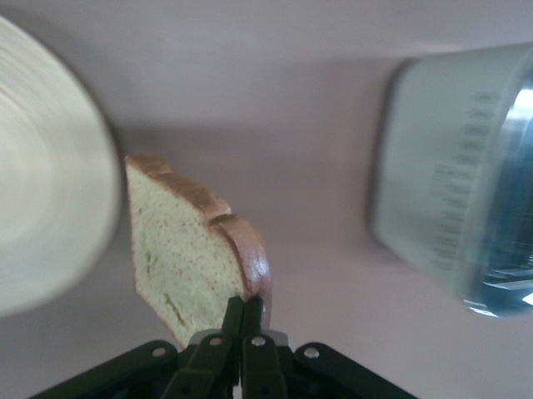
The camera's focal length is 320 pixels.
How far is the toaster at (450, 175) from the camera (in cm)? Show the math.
Physical span ≈ 22.6 cm
Edge pixels: (450, 54), (450, 291)
Apparent span = 291 - 54 = 237 px
Depth = focal length × physical span / apparent span = 320 × 22.6 / 237 = 30.5 cm
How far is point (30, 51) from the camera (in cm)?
26.8
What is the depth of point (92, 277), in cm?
38.6
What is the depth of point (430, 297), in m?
0.546
